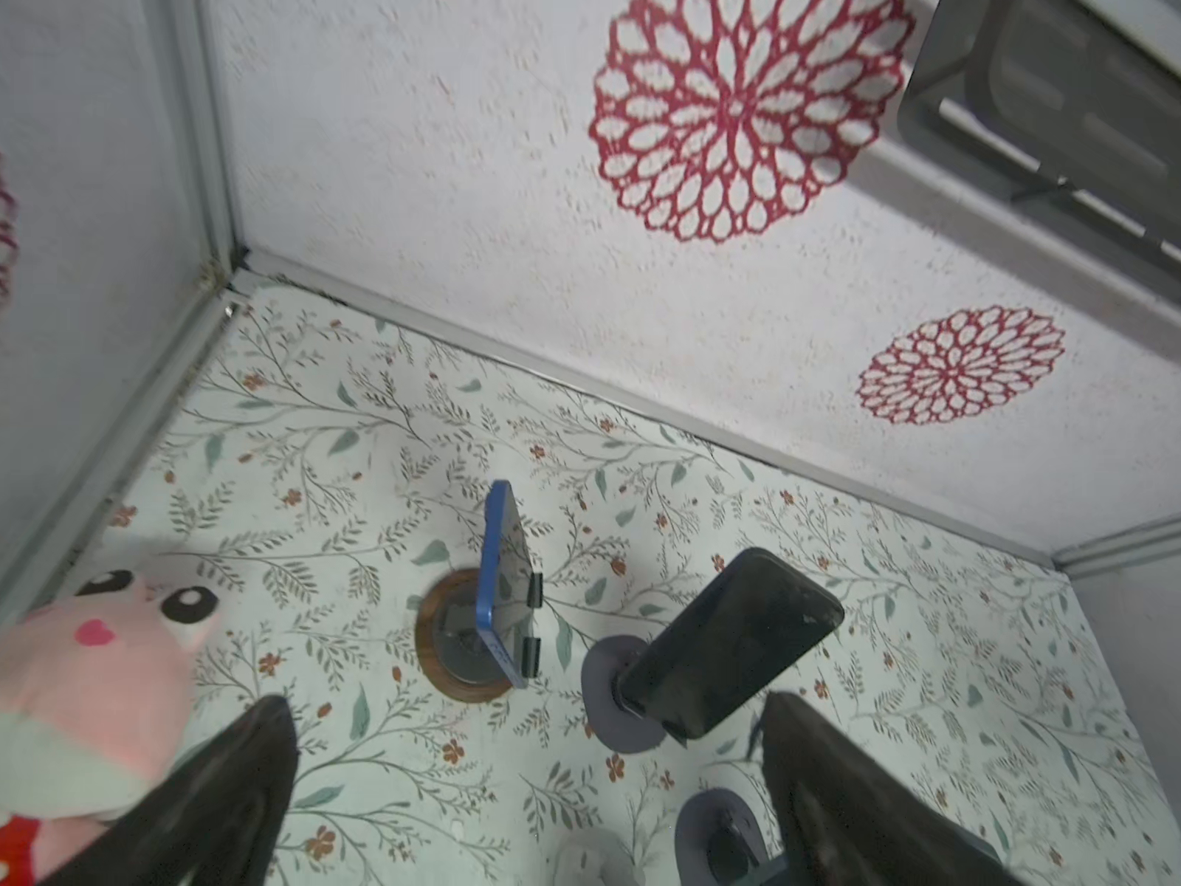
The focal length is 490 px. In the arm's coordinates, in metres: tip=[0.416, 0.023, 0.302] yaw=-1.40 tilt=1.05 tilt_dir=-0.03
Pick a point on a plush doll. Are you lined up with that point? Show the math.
Plush doll: at (62, 715)
Where the gripper would land if lowered straight down: (382, 756)
Gap right in the image ≈ -0.153 m
Gap up in the image ≈ 0.014 m
Image right, in the arm's axes = (cos(yaw), sin(yaw)) = (cos(-1.40), sin(-1.40)) = (0.170, -0.985)
Image up, in the arm's axes = (-sin(yaw), cos(yaw)) = (0.985, 0.170)
Move = gap right · image right + gap up · image up = -0.153 · (0.170, -0.985) + 0.014 · (0.985, 0.170) = (-0.012, 0.153) m
Target = tip + move = (0.416, 0.023) + (-0.012, 0.153) = (0.404, 0.176) m
Length of the move = √((-0.012)² + 0.153²) = 0.153 m
Lined up (within 0.02 m)? 0.153 ≥ 0.02, so no
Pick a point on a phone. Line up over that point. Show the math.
Phone: at (761, 616)
Where the gripper would land if lowered straight down: (382, 756)
Gap right in the image ≈ 0.201 m
Gap up in the image ≈ 0.065 m
Image right, in the arm's axes = (cos(yaw), sin(yaw)) = (cos(-1.40), sin(-1.40)) = (0.170, -0.985)
Image up, in the arm's axes = (-sin(yaw), cos(yaw)) = (0.985, 0.170)
Move = gap right · image right + gap up · image up = 0.201 · (0.170, -0.985) + 0.065 · (0.985, 0.170) = (0.098, -0.187) m
Target = tip + move = (0.416, 0.023) + (0.098, -0.187) = (0.514, -0.164) m
Length of the move = √(0.098² + (-0.187)²) = 0.211 m
Lined up before moving (within 0.02 m)? 0.211 ≥ 0.02, so no
